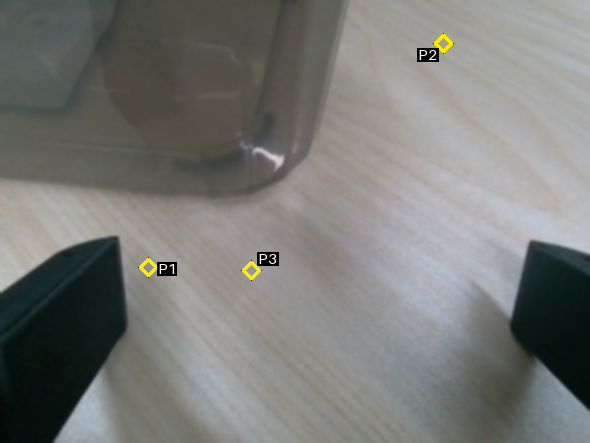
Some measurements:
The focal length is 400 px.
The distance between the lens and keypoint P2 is 14.4 cm.
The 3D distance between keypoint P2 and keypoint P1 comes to 12.5 cm.
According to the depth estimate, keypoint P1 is 10.2 cm from the camera.
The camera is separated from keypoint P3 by 10.2 cm.
